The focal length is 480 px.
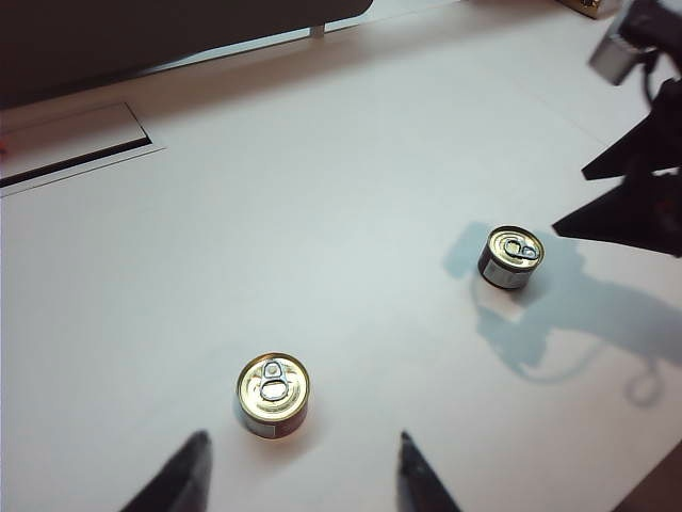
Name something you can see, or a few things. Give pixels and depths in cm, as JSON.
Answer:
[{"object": "can", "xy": [274, 396], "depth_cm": 35.5}]

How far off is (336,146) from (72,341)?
0.360 m

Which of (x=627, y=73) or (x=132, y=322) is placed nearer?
(x=627, y=73)

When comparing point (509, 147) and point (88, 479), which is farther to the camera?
point (509, 147)

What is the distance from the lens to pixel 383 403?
0.400 meters

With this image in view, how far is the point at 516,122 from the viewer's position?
26.66 inches

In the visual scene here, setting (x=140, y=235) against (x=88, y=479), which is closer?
(x=88, y=479)

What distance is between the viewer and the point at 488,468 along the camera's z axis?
0.375m

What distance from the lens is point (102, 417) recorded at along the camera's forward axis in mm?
372

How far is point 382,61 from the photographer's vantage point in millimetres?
746

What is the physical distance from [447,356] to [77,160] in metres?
0.455

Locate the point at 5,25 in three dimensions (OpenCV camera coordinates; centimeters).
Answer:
(-37.0, -24.9, 51.5)

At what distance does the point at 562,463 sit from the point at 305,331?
23.4 cm

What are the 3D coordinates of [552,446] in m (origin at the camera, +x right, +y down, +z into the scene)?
(0.163, 0.152, 0.391)

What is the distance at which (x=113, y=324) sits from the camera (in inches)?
16.65

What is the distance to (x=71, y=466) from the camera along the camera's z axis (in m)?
0.348

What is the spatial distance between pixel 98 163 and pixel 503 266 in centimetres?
45.2

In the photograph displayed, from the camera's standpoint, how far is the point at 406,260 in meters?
0.500
